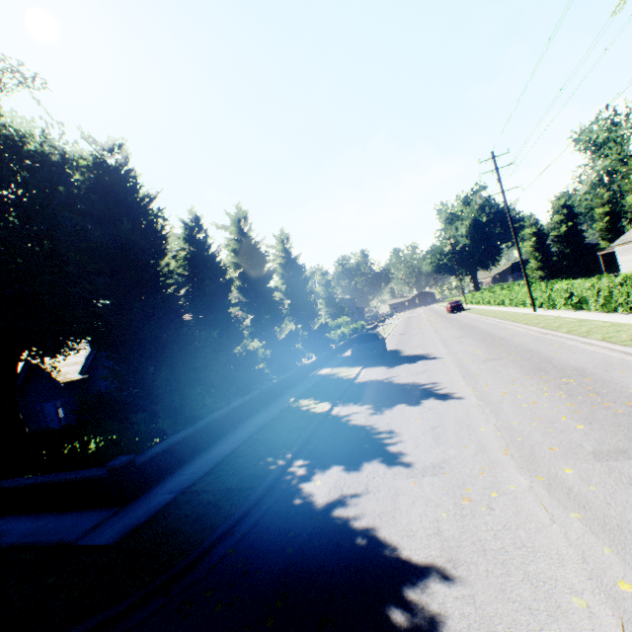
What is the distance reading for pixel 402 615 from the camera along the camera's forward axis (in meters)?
2.99

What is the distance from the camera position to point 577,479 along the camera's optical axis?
14.1 feet

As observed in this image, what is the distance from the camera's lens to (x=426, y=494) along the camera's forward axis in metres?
4.79

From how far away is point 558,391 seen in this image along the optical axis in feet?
24.5

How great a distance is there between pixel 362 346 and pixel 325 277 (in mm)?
52219

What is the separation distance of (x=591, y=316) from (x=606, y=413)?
12649 mm

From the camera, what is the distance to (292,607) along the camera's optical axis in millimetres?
3369

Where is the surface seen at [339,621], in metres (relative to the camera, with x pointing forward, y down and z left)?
(3.09, 2.98, -0.23)

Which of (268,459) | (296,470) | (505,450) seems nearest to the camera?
(505,450)

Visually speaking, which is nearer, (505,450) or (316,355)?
(505,450)

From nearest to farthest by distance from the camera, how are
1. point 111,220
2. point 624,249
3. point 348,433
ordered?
1. point 348,433
2. point 111,220
3. point 624,249

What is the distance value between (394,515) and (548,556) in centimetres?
181

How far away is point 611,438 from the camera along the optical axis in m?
5.04

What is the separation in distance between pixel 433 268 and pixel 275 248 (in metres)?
59.4

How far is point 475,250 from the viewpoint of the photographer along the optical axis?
219 feet

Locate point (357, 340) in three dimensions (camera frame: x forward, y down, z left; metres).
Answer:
(19.95, 1.53, -2.65)

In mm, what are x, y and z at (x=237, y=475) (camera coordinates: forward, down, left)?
(6945, 3505, 1725)

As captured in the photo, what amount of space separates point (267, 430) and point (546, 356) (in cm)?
959

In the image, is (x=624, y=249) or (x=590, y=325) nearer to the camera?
(x=590, y=325)

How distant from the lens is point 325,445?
7703mm

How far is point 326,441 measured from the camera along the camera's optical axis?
7.95m

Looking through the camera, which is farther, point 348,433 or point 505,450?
point 348,433

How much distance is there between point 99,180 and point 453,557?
39.9 ft
